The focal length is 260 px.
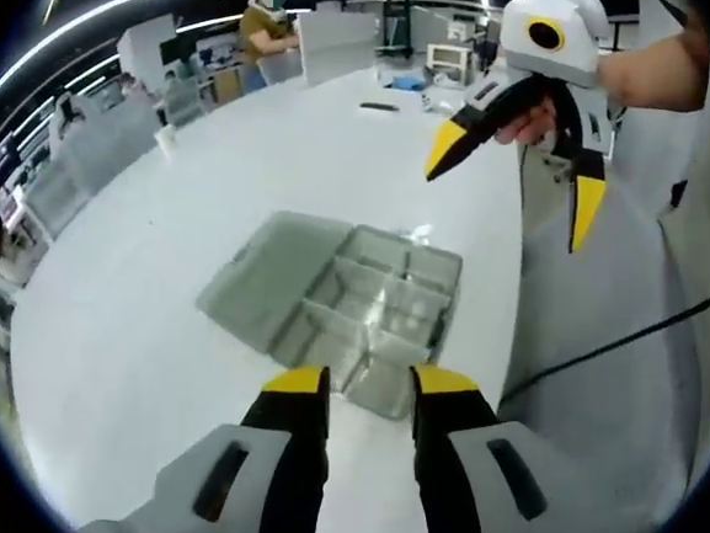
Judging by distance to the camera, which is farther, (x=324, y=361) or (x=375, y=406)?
(x=324, y=361)

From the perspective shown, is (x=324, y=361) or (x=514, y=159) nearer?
(x=324, y=361)

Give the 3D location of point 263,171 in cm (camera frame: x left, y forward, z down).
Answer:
(17.5, 45.5, -17.8)

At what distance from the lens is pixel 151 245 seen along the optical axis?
351mm

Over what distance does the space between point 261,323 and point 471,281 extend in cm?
22.7

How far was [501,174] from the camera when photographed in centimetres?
41.9

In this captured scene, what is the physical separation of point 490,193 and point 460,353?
28.2 centimetres

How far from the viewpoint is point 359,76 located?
1.04 meters

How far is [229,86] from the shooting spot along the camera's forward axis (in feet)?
10.03

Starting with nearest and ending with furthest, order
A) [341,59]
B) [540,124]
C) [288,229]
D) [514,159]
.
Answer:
[540,124]
[288,229]
[514,159]
[341,59]

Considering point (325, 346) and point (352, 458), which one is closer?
point (352, 458)

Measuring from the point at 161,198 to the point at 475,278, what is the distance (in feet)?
2.00

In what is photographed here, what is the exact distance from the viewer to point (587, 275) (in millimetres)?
185

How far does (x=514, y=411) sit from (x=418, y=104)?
0.83 meters

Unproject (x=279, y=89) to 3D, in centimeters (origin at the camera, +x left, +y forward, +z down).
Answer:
(36.8, 100.0, -83.5)

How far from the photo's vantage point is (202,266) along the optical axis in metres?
0.31

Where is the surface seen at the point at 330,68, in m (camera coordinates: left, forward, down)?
(0.130, 0.996, -0.953)

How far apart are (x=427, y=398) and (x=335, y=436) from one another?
0.15 metres

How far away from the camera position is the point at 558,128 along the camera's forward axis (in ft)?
0.52

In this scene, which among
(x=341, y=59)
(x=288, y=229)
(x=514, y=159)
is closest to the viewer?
(x=288, y=229)

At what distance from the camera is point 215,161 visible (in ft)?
1.69

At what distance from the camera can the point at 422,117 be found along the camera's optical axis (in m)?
0.61

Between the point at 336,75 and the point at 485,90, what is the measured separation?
48.99 inches
